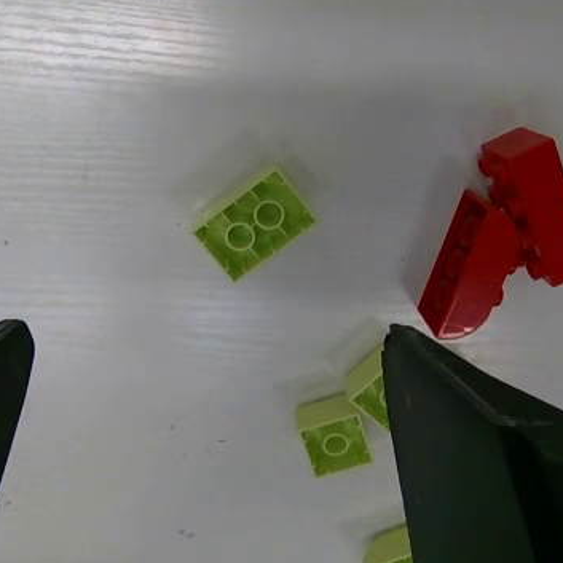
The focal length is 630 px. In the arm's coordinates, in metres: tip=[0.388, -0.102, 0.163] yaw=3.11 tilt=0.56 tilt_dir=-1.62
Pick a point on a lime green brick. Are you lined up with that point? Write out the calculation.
Lime green brick: pixel (251, 222)
Where the gripper would land: (208, 212)
Offset right in the image: about 0.019 m
Offset up in the image: about -0.004 m
Image right, in the arm's axes = (cos(yaw), sin(yaw)) = (cos(3.11), sin(3.11)) = (-1.000, 0.032)
Image up, in the arm's axes = (-sin(yaw), cos(yaw)) = (-0.032, -1.000)
Move = offset right * image right + offset up * image up = 0.019 * (-1.000, 0.032) + (-0.004) * (-0.032, -1.000) = (-0.019, 0.005) m
New position = tip + move = (0.388, -0.102) + (-0.019, 0.005) = (0.369, -0.097) m
Length of the move = sqrt((-0.019)^2 + 0.005^2) = 0.01965 m
Lined up (within 0.02 m)? 0.01965 < 0.02, so yes
